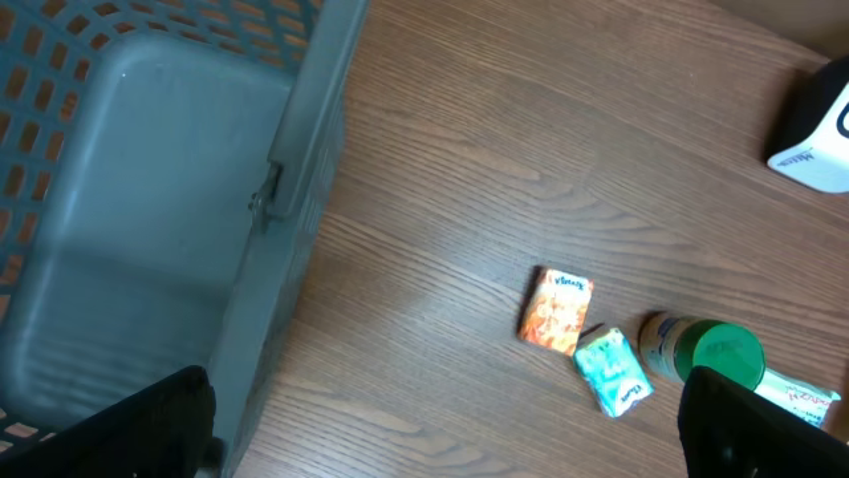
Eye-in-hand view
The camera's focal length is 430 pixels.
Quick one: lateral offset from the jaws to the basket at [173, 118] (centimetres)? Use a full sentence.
For the fingers to line up with the basket at [173, 118], the hand should shift 23 cm left.
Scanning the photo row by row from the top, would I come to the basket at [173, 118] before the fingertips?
Yes.
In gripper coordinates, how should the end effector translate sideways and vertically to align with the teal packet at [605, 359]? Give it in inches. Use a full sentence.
The in-plane displacement from the gripper axis to the teal packet at [605, 359] amounts to 7 in right and 8 in down.
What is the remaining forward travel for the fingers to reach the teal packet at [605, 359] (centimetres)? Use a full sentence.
The along-axis distance from the fingertips to the teal packet at [605, 359] works out to 25 cm.
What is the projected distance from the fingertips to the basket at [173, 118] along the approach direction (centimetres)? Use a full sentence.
The gripper's remaining advance to be level with the basket at [173, 118] is 33 cm.
